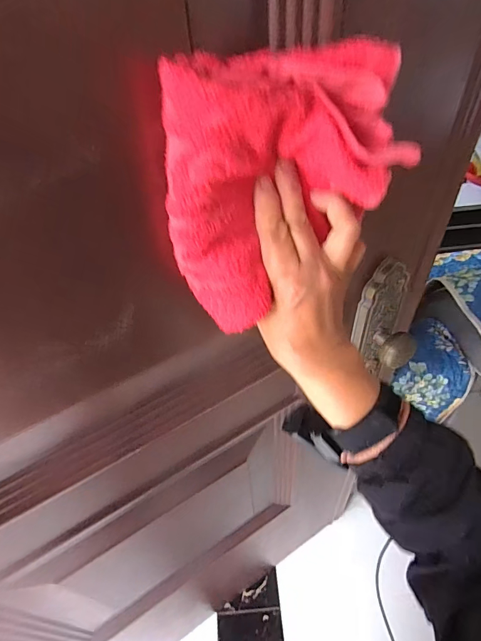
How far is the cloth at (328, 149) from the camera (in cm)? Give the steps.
Edge pixels: (253, 52), (253, 328)
Real size ≈ 18.1 cm
Size in the image = 328 - 52 = 276 px
Focal length ≈ 360 px
Depth = focal length · real size / size in the image = 360 · 18.1 / 276 = 23.6 cm
